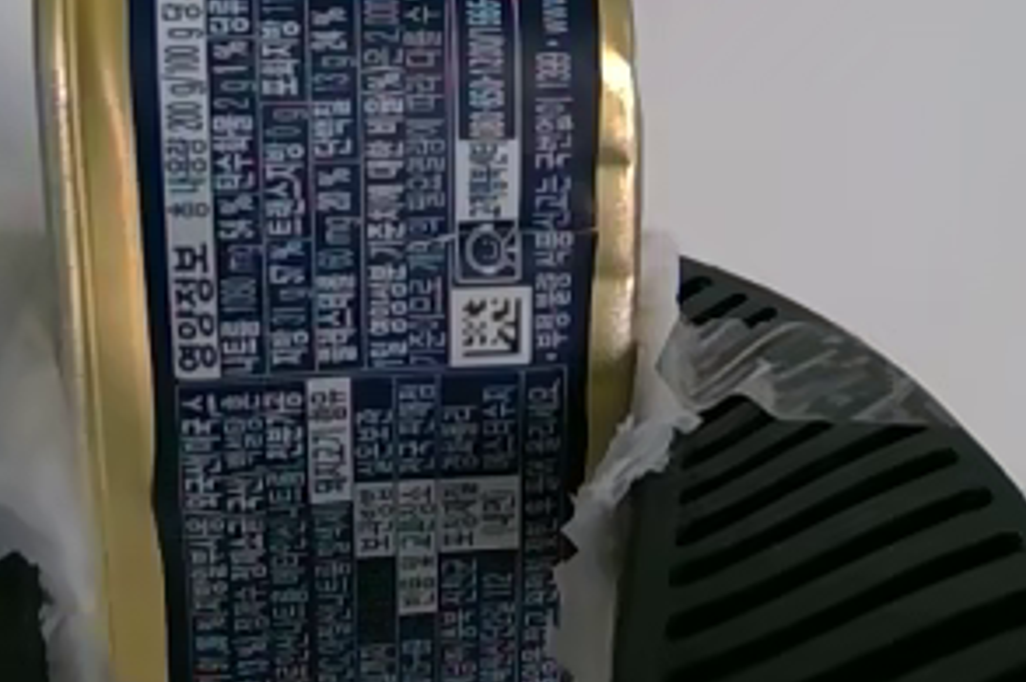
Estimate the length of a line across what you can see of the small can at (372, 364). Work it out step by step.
True size ≈ 4.4 cm
Edges: (68, 380), (631, 351)
Apparent size = √((631 − 68)² + (380 − 351)²) = 564 px
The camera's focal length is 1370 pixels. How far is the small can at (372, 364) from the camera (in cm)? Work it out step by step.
Distance = focal length × true size ÷ apparent size = 1370 × 4.4 ÷ 564 = 10.7 cm
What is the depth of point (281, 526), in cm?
11.0
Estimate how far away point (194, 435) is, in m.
0.107
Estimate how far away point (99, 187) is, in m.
0.103
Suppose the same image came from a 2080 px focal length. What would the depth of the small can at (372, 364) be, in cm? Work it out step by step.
Distance = focal length × true size ÷ apparent size = 2080 × 4.4 ÷ 564 = 16.2 cm
